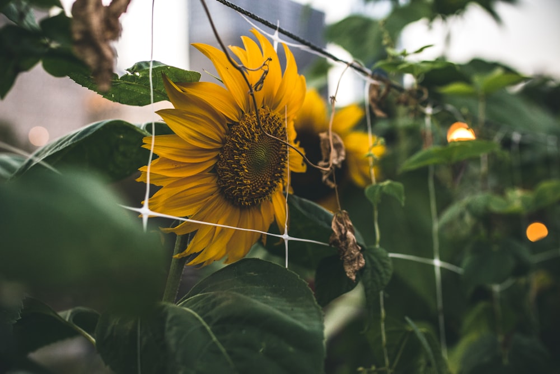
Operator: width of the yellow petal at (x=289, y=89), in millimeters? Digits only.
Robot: 21
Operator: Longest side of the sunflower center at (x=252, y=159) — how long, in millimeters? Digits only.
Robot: 77
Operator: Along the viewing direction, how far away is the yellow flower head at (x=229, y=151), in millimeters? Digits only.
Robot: 430
